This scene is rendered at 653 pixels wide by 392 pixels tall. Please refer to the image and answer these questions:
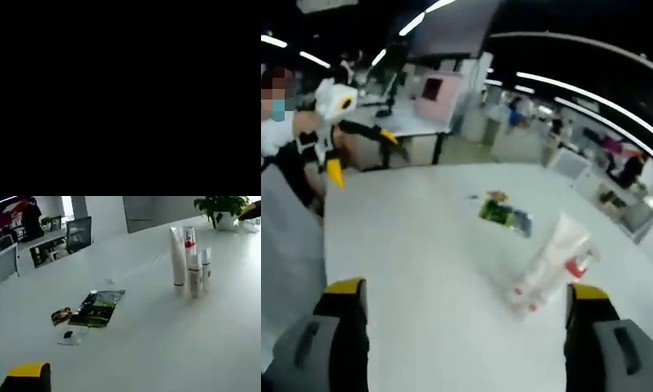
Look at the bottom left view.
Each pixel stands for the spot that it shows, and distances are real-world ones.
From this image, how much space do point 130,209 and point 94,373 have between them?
393.4cm

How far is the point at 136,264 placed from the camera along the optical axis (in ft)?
2.324

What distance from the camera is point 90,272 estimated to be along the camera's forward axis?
0.735m

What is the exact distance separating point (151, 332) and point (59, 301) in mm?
345

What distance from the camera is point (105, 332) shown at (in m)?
0.393

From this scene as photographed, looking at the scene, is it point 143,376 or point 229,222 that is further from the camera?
point 229,222

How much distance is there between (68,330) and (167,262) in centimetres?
44.2

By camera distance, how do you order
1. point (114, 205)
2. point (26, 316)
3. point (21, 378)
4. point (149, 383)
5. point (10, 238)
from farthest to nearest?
point (10, 238) → point (114, 205) → point (26, 316) → point (149, 383) → point (21, 378)

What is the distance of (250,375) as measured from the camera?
21.9cm

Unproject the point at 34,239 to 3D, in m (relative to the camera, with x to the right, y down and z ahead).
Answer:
(-1.693, -0.894, 2.691)

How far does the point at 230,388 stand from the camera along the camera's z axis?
213mm

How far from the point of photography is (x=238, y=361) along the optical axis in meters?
0.249

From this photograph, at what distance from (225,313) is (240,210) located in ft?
2.968

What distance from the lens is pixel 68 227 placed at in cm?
222.8

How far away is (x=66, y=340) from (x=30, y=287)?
1.598 ft

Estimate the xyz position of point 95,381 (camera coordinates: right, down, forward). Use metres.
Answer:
(-0.065, 0.151, 0.286)

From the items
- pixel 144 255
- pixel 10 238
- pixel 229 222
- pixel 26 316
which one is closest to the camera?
pixel 26 316

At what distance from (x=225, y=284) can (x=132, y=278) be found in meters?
0.302

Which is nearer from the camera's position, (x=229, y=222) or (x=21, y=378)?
(x=21, y=378)

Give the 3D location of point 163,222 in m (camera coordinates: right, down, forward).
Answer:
(0.601, -1.341, 3.175)

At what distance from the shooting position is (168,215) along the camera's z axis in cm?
300.5

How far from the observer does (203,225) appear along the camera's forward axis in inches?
46.99

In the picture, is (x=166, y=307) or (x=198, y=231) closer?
(x=166, y=307)
